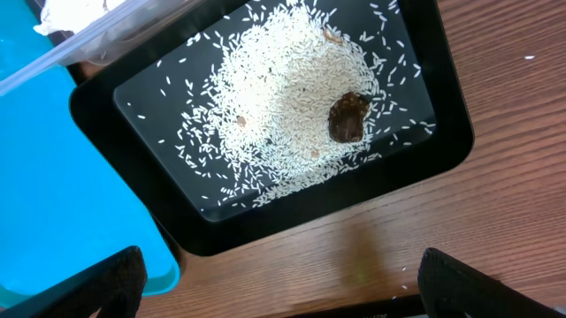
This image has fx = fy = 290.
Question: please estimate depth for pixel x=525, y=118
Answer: 9.2in

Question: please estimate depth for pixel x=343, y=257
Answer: 12.6in

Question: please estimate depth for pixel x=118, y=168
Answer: 9.8in

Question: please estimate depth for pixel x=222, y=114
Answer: 10.0in

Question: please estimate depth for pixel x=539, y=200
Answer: 10.5in

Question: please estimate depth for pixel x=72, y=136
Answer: 11.1in

